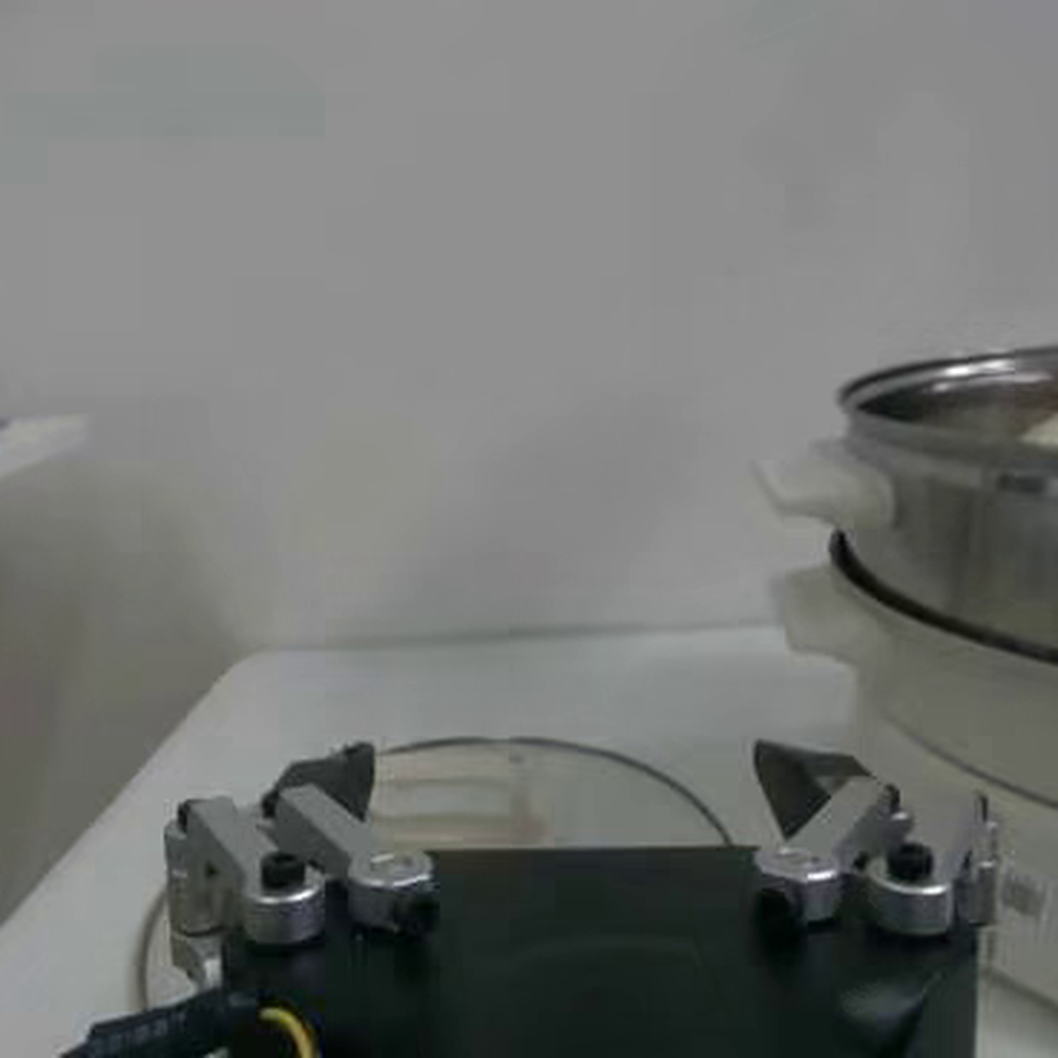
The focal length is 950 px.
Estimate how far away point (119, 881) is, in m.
0.479
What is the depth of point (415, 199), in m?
0.661
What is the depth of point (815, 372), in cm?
68.2
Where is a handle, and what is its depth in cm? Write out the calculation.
Location: (826, 487)
Edges: (763, 485), (889, 485)
Apparent span = 889 - 763 = 126 px
Real span: about 5.0 cm
Depth = focal length * real span / apparent span = 950 * 5.0 / 126 = 37.7 cm
